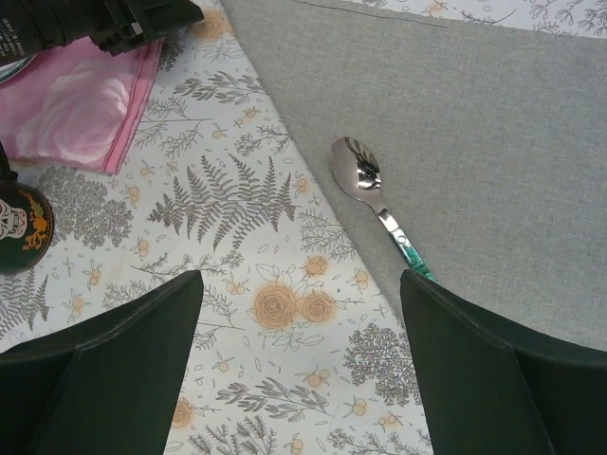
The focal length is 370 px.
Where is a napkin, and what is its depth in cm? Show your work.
Pixel: (481, 118)
Endpoints: (395, 307), (438, 19)
Apparent size = sqrt((438 - 395)**2 + (307 - 19)**2) = 291 px
Actual size ~ 29.0 cm
Depth = focal length * actual size / apparent size = 370 * 29.0 / 291 = 36.9 cm
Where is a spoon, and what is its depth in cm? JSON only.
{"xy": [355, 163], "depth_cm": 34.1}
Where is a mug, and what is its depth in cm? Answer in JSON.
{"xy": [26, 212], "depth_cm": 37.3}
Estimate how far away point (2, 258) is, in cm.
35.9
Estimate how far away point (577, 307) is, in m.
0.321
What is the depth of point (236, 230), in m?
0.376
